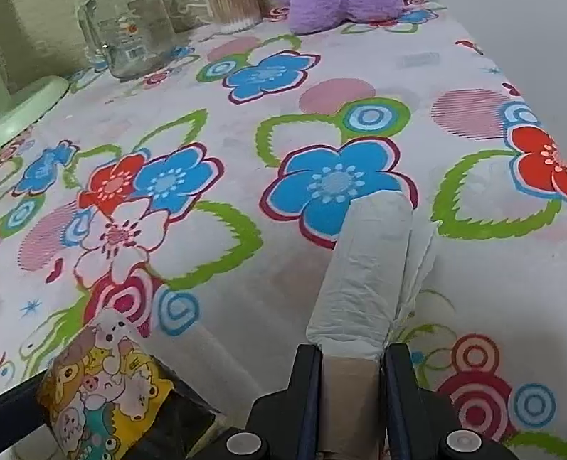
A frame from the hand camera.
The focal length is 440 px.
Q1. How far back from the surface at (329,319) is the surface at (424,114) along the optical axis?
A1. about 135 mm

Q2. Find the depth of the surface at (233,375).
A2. about 163 mm

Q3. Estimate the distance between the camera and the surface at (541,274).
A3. about 154 mm

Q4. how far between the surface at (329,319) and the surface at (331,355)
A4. about 13 mm

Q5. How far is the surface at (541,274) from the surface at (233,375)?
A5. about 130 mm

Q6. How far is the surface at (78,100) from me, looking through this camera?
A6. about 481 mm

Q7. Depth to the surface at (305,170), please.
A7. about 243 mm

